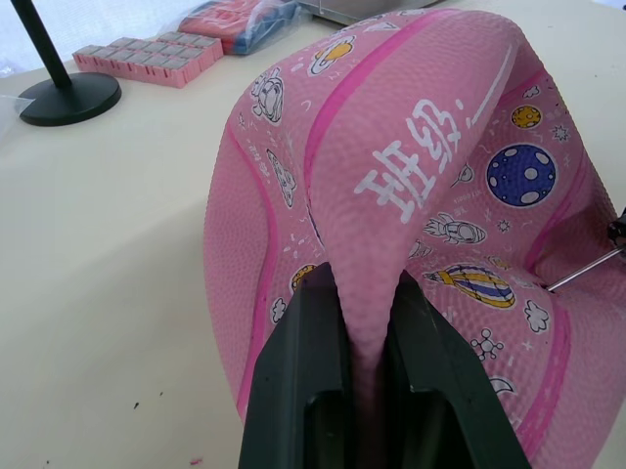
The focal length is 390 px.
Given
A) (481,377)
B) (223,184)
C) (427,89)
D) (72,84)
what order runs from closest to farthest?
(481,377)
(427,89)
(223,184)
(72,84)

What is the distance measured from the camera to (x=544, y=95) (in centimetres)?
13.8

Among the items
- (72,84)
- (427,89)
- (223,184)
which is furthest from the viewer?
(72,84)

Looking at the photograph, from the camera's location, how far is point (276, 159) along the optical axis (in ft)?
0.382

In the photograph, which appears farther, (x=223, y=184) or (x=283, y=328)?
(x=223, y=184)

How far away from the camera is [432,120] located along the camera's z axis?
0.253 feet

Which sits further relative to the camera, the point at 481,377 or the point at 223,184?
the point at 223,184

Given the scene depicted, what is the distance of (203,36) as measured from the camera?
474 millimetres

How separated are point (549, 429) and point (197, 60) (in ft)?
1.518

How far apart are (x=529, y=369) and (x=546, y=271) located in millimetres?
68

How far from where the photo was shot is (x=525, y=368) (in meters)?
0.095

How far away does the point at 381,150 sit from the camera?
7.1 centimetres

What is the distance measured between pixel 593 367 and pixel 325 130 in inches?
3.96

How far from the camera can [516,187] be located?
145mm

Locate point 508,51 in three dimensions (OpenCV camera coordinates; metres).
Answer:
(0.053, -0.051, 0.107)

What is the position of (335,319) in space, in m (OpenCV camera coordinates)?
(0.003, 0.014, 0.066)

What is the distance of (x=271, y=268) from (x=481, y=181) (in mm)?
86

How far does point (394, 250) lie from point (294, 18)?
576 mm

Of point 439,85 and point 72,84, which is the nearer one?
point 439,85

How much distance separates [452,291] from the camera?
10.9cm

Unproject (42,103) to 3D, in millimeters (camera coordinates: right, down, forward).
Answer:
(-271, -131, 379)

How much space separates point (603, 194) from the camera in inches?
5.90

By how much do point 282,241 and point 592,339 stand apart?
9.7 centimetres
